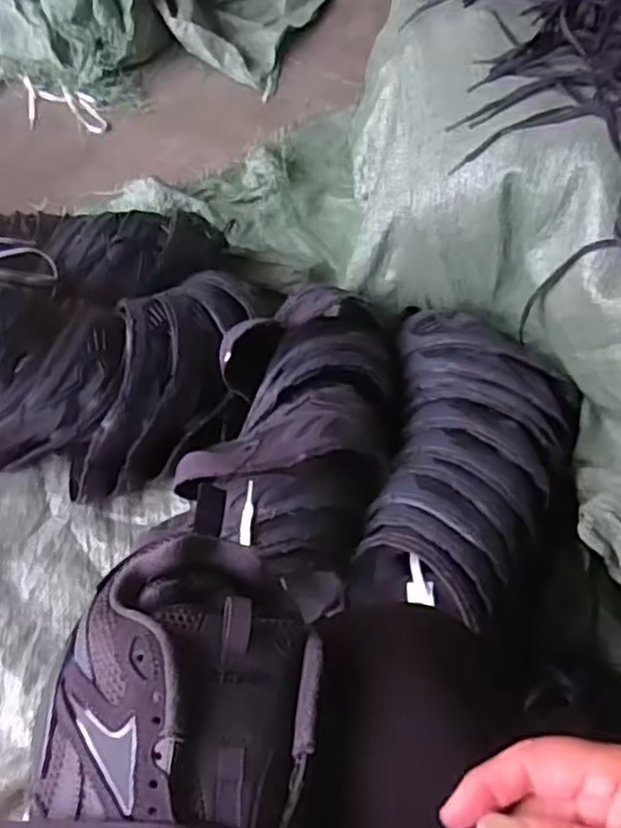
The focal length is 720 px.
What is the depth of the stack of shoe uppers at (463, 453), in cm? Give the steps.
Endpoints: (502, 329), (445, 611)
Actual size ≈ 28.4 cm
Size in the image = sqrt((502 - 445)^2 + (611 - 329)^2) = 288 px
Distance from the camera = focal length * actual size / size in the image = 720 * 28.4 / 288 = 71.0 cm
